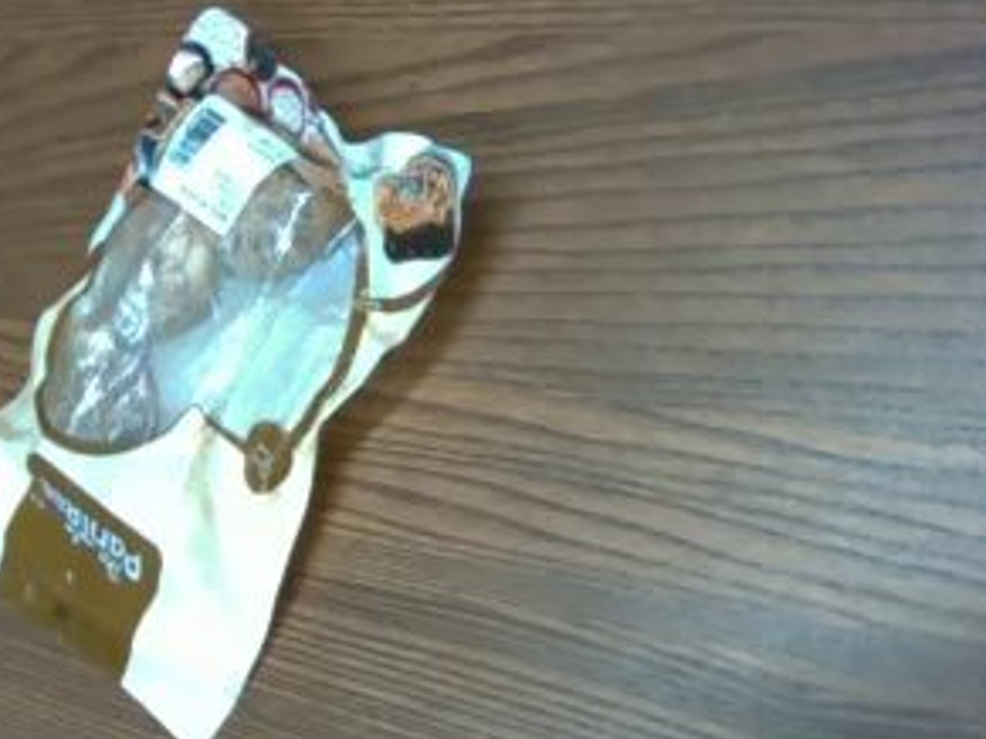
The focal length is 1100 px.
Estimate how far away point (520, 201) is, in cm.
36.6
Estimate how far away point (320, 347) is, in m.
0.359
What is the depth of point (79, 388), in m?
0.403
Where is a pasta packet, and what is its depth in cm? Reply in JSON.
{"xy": [123, 489], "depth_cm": 39.5}
